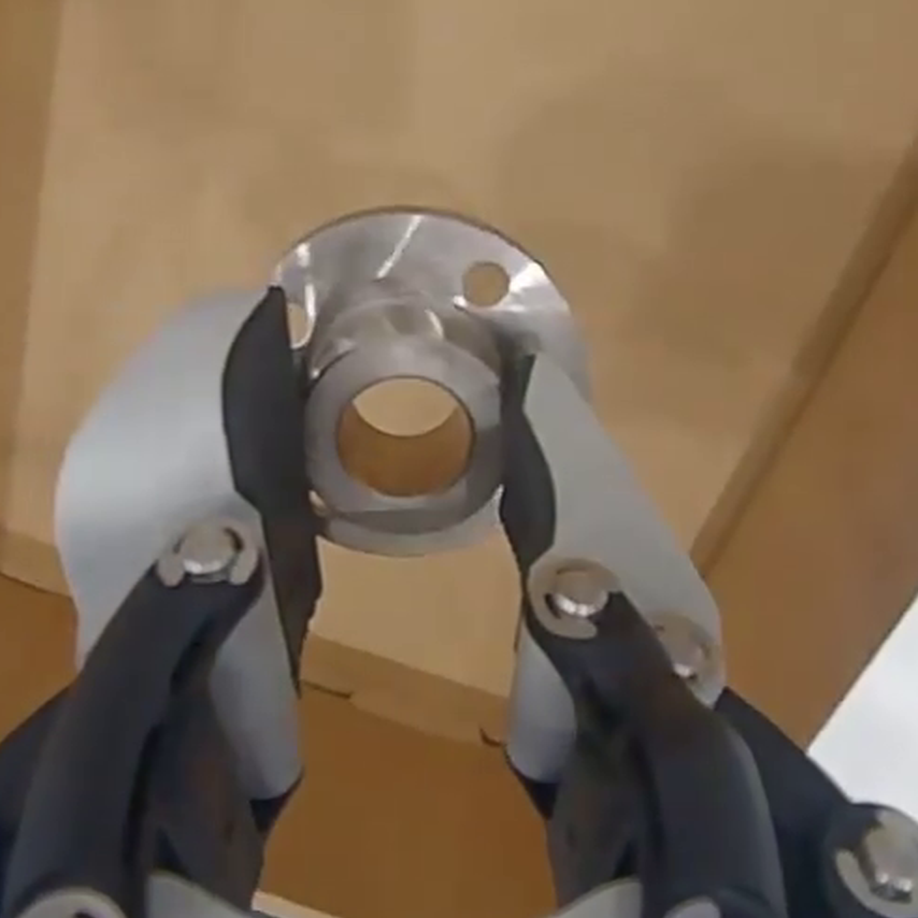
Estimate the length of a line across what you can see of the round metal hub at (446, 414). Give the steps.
Actual span ≈ 5.0 cm
Opposite edges: (410, 210), (470, 541)
Span in the image = √((470 − 410)² + (541 − 210)²) = 336 px
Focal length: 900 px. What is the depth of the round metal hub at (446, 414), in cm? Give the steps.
Depth = focal length × actual span / span in the image = 900 × 5.0 / 336 = 13.4 cm
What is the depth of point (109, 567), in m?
0.10
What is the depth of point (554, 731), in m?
0.09
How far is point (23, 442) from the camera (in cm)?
22.6
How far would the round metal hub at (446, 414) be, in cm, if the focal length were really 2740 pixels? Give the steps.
Depth = focal length × actual span / span in the image = 2740 × 5.0 / 336 = 40.8 cm
